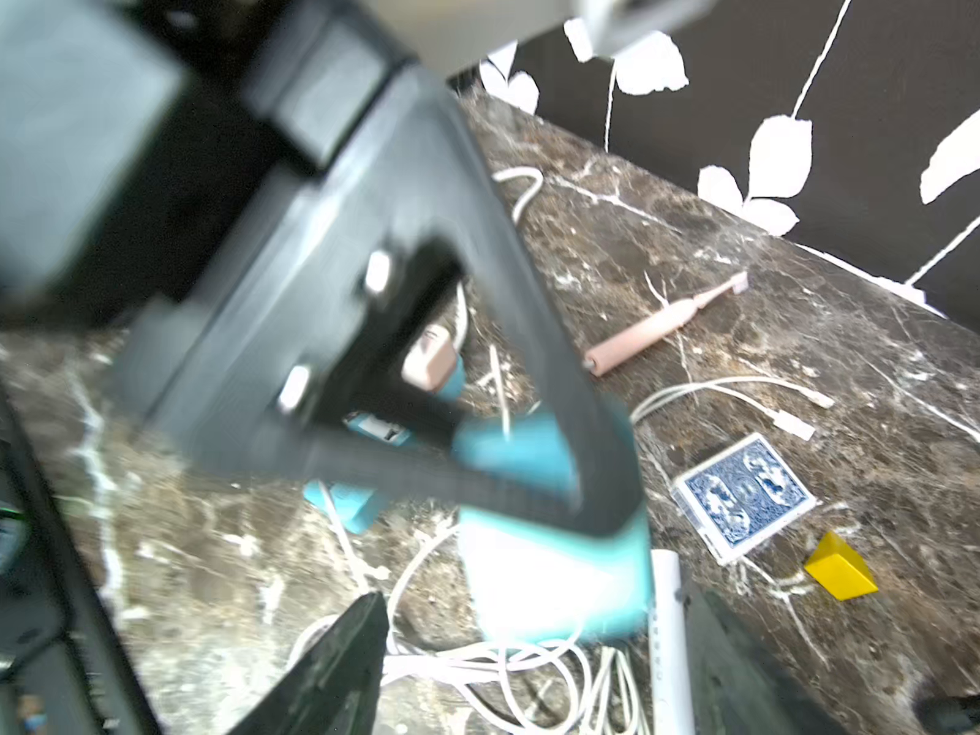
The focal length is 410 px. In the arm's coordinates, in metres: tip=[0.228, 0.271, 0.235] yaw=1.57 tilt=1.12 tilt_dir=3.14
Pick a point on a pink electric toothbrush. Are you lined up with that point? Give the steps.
Pink electric toothbrush: pixel (652, 332)
Going straight down, the gripper lands at: (523, 679)
Gap right in the picture ≈ 0.124 m
Gap up in the picture ≈ 0.268 m
Picture right, in the arm's axes = (cos(yaw), sin(yaw)) = (cos(1.57), sin(1.57)) = (0.001, 1.000)
Picture up, in the arm's axes = (-sin(yaw), cos(yaw)) = (-1.000, 0.001)
Move = gap right × picture right + gap up × picture up = 0.124 × (0.001, 1.000) + 0.268 × (-1.000, 0.001) = (-0.268, 0.124) m
Goal = tip + move = (0.228, 0.271) + (-0.268, 0.124) = (-0.040, 0.395) m
Distance to move = √((-0.268)² + 0.124²) = 0.295 m
Lined up (within 0.02 m)? 0.295 ≥ 0.02, so no
